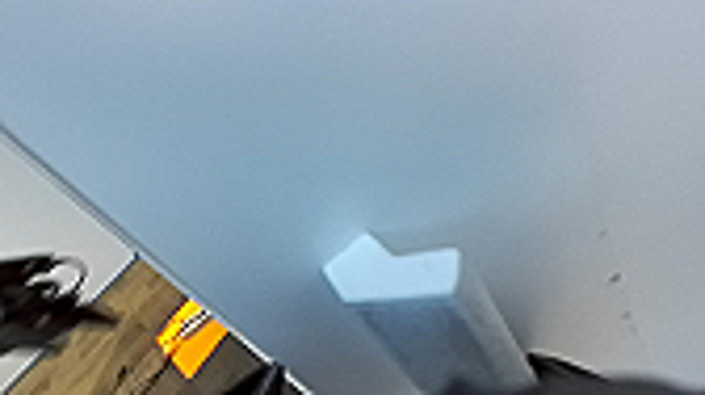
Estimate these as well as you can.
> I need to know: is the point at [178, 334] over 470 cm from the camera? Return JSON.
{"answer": false}
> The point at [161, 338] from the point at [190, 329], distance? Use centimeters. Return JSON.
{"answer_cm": 27.9}
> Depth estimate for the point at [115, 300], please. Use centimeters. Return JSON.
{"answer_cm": 290.7}
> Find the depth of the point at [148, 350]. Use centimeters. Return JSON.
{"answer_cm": 211.6}
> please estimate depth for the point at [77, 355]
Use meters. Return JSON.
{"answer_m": 2.561}
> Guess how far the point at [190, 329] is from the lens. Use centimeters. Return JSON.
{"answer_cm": 201.9}
